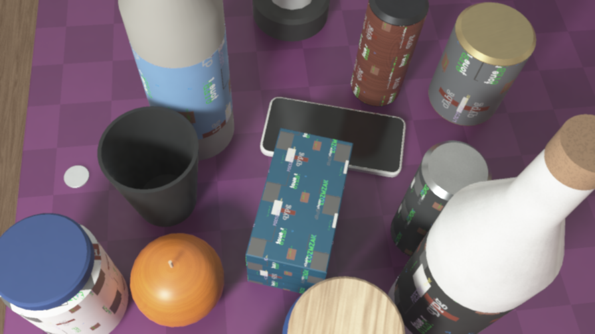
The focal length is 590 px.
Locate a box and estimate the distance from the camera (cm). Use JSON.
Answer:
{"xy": [298, 211], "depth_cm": 48.6}

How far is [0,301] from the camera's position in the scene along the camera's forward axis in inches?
49.07

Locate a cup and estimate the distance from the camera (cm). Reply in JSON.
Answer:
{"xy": [153, 163], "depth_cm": 55.3}

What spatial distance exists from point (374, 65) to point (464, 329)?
10.25 inches

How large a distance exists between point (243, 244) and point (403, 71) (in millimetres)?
227

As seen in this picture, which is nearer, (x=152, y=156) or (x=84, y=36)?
(x=152, y=156)

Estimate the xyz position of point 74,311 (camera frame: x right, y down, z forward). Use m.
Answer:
(-0.158, 0.102, 0.420)

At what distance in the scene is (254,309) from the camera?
1.707 ft

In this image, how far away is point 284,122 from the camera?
60.1 cm

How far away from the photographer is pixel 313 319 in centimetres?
37.7

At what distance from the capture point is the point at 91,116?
1.980ft

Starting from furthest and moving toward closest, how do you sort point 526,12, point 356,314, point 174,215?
point 526,12 → point 174,215 → point 356,314

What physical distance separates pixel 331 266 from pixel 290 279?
0.185 feet

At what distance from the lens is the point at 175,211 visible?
0.518 metres

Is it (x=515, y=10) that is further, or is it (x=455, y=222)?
(x=515, y=10)

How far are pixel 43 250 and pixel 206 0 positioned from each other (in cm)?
20.9

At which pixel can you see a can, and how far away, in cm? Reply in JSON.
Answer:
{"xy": [435, 189], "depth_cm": 43.6}

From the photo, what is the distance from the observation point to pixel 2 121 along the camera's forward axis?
1.446 meters

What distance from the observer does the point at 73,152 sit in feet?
1.915

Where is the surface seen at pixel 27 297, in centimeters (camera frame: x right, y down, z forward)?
(-18.0, 8.7, 39.6)
